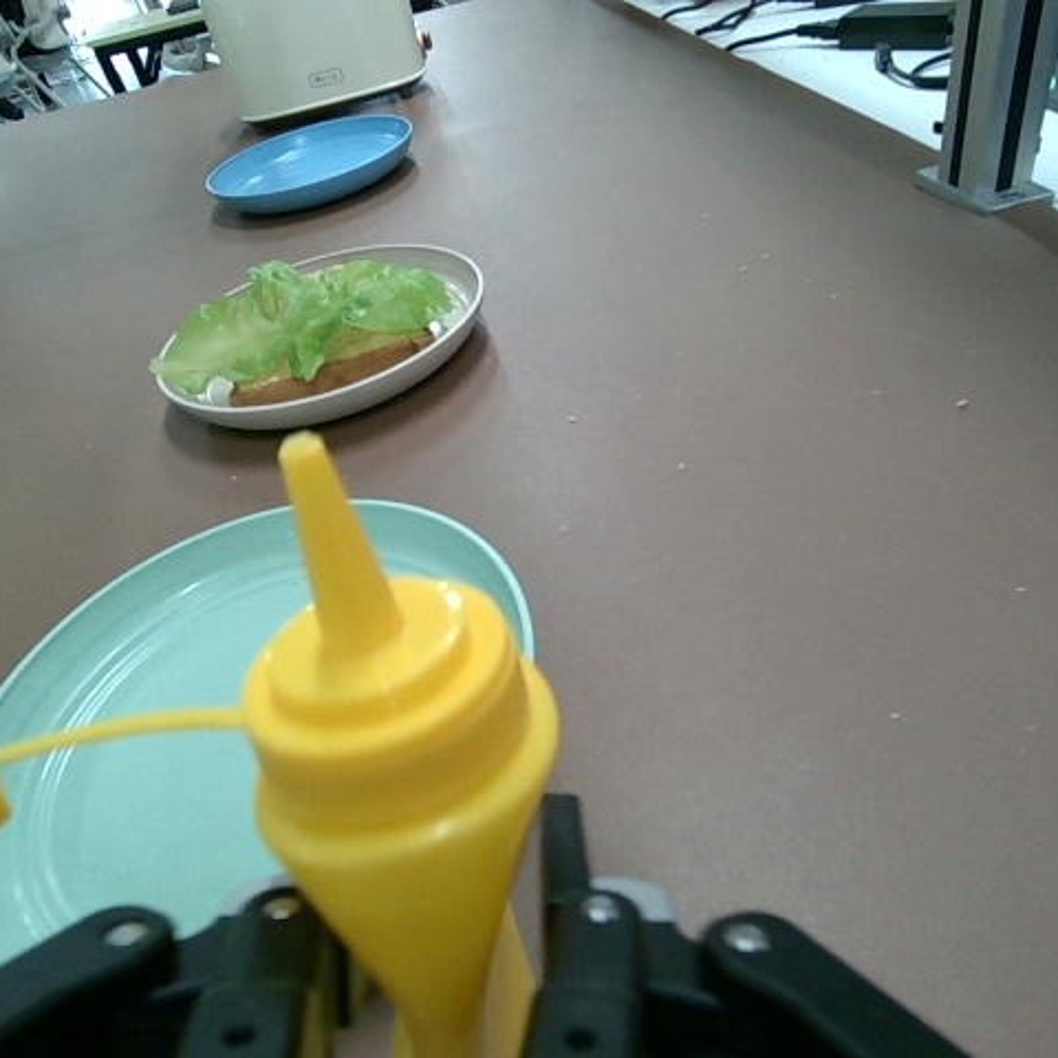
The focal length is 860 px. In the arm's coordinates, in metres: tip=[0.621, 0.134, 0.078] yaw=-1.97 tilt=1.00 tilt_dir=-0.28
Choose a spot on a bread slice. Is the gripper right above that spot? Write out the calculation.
Bread slice: pixel (373, 351)
Spot straight below the gripper: (544, 1009)
Gap right in the image ~ -0.079 m
Gap up in the image ~ 0.338 m
Image right, in the arm's axes = (cos(yaw), sin(yaw)) = (cos(-1.97), sin(-1.97)) = (-0.389, -0.921)
Image up, in the arm's axes = (-sin(yaw), cos(yaw)) = (0.921, -0.389)
Move = gap right * image right + gap up * image up = -0.079 * (-0.389, -0.921) + 0.338 * (0.921, -0.389) = (0.342, -0.059) m
Goal = tip + move = (0.621, 0.134) + (0.342, -0.059) = (0.963, 0.075) m
Length of the move = sqrt(0.342**2 + (-0.059)**2) = 0.347 m
Lined up (within 0.02 m)? 0.347 >= 0.02, so no
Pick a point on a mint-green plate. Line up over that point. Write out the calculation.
Mint-green plate: pixel (133, 821)
Spot straight below the gripper: (544, 1009)
Gap right in the image ~ -0.132 m
Gap up in the image ~ 0.067 m
Image right, in the arm's axes = (cos(yaw), sin(yaw)) = (cos(-1.97), sin(-1.97)) = (-0.389, -0.921)
Image up, in the arm's axes = (-sin(yaw), cos(yaw)) = (0.921, -0.389)
Move = gap right * image right + gap up * image up = -0.132 * (-0.389, -0.921) + 0.067 * (0.921, -0.389) = (0.113, 0.096) m
Goal = tip + move = (0.621, 0.134) + (0.113, 0.096) = (0.734, 0.230) m
Length of the move = sqrt(0.113**2 + 0.096**2) = 0.148 m
Already lined up (within 0.02 m)? 0.148 >= 0.02, so no
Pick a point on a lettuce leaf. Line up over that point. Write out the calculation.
Lettuce leaf: pixel (281, 325)
Spot straight below the gripper: (544, 1009)
Gap right in the image ~ -0.131 m
Gap up in the image ~ 0.360 m
Image right, in the arm's axes = (cos(yaw), sin(yaw)) = (cos(-1.97), sin(-1.97)) = (-0.389, -0.921)
Image up, in the arm's axes = (-sin(yaw), cos(yaw)) = (0.921, -0.389)
Move = gap right * image right + gap up * image up = -0.131 * (-0.389, -0.921) + 0.360 * (0.921, -0.389) = (0.383, -0.019) m
Goal = tip + move = (0.621, 0.134) + (0.383, -0.019) = (1.004, 0.115) m
Length of the move = sqrt(0.383**2 + (-0.019)**2) = 0.383 m
Already lined up (within 0.02 m)? 0.383 >= 0.02, so no
